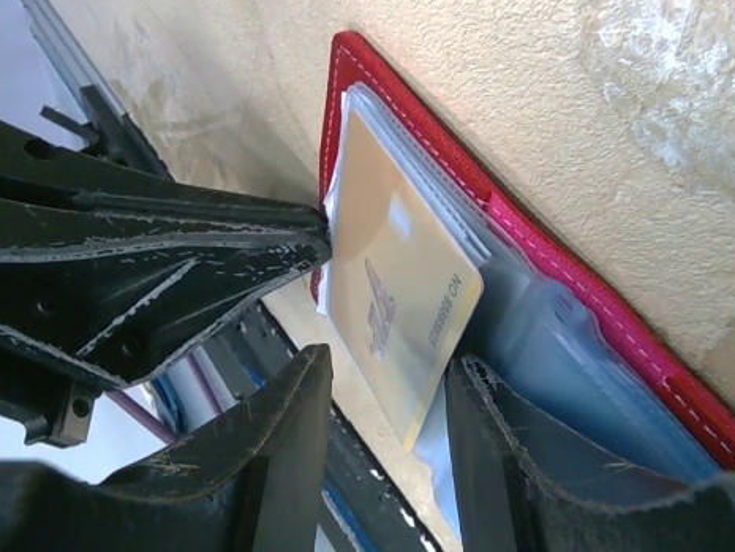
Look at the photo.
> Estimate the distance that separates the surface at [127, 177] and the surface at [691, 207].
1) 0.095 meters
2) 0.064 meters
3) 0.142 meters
3) 0.142 meters
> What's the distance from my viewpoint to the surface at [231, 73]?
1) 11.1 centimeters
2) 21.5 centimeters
2) 21.5 centimeters
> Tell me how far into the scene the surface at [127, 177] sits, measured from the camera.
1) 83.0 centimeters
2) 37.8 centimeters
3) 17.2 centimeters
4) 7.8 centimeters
3) 17.2 centimeters
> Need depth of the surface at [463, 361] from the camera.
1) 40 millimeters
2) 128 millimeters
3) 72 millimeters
2) 128 millimeters
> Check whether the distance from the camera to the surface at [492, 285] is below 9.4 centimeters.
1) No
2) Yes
1) No
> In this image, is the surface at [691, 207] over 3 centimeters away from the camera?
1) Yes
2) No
1) Yes
